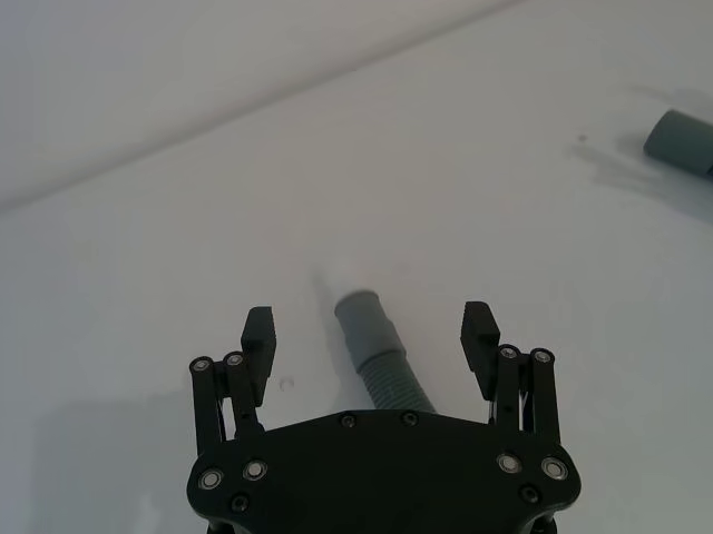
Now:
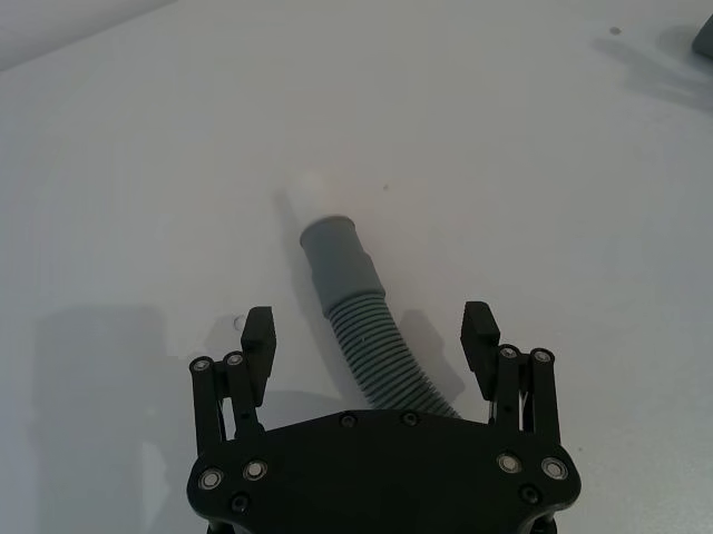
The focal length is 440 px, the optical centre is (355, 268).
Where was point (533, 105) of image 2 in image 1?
[519, 198]
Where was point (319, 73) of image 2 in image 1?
[344, 178]
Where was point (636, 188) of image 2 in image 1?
[609, 264]
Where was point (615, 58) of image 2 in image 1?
[584, 159]
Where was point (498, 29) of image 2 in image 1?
[487, 139]
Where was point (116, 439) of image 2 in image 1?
[184, 482]
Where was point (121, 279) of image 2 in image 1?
[188, 348]
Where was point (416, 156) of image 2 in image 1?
[425, 242]
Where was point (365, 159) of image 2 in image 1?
[385, 246]
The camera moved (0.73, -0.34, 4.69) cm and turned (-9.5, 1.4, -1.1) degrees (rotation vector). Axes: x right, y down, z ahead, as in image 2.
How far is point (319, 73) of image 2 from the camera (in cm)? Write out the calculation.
In image 1: (344, 178)
Lens distortion: small
Without the rotation = (344, 178) rotated by (9.5, -1.4, 1.1) degrees = (335, 98)
Shift in y = 98 - 73 = 25 px
Pixels from centre = 98 - 268 = -170 px
Depth = (focal length * move down - pixels from centre * move ahead) / shift = (440 * (-0.34) - (-170) * 4.69) / 25 = (-149.6 - (-797.3)) / 25 = 647.7 / 25 = 25.9 cm
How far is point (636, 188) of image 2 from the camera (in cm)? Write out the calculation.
In image 1: (609, 264)
Lens distortion: small
Without the rotation = (609, 264) rotated by (9.5, -1.4, 1.1) degrees = (599, 196)
Shift in x = 599 - 636 = -37 px
Pixels from centre = 599 - 355 = 244 px
Depth = (focal length * move right - pixels from centre * move ahead) / shift = (440 * 0.73 - 244 * 4.69) / (-37) = (321.2 - 1144.36) / (-37) = -823.16 / (-37) = 22.2 cm
